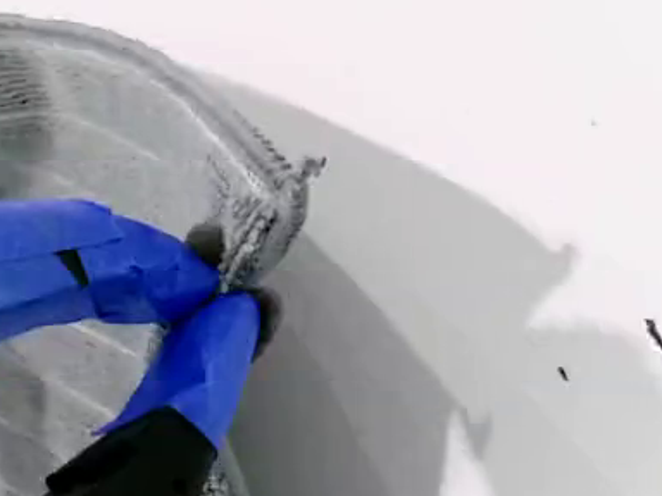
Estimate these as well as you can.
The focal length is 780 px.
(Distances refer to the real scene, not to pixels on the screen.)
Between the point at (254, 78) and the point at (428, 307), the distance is 0.073 metres.
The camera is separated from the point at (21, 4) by 0.226 metres.
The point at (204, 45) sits 0.203 metres from the camera.
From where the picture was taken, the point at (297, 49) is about 0.193 metres away.
